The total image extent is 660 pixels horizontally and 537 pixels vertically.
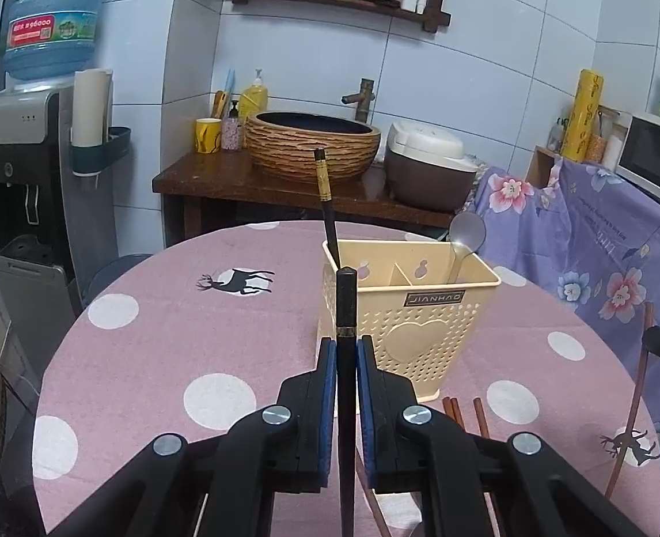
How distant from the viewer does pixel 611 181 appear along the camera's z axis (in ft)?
2.628

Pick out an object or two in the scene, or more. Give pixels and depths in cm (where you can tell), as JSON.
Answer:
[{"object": "woven basin", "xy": [283, 148], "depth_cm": 81.8}, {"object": "cream perforated utensil holder", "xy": [406, 332], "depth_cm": 27.1}, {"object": "water dispenser", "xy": [35, 170]}, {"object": "pink polka-dot table", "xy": [162, 349], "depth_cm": 35.0}, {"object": "spoon", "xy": [464, 239], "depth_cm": 31.1}, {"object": "black chopstick", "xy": [346, 418], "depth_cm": 12.0}]

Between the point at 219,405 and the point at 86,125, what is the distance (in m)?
0.650

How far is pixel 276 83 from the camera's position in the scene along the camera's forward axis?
109.5cm

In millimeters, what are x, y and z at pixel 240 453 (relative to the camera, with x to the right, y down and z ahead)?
(-18, 37, 63)

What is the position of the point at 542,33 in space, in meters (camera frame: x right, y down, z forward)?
(0.818, -0.910, 0.958)

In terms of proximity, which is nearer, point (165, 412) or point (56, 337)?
point (165, 412)

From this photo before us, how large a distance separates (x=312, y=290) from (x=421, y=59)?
1.008 metres

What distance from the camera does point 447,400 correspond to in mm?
339

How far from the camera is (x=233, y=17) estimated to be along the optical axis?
3.152 ft

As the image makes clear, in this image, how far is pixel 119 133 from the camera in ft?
2.339

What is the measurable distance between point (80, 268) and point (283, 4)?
103.5 centimetres

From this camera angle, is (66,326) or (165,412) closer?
(165,412)

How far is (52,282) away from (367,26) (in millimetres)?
1224

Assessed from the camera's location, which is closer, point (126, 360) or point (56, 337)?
point (126, 360)

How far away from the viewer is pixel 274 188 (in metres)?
0.831

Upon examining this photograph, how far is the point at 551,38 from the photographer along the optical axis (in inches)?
37.86

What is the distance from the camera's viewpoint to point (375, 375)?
0.094 metres
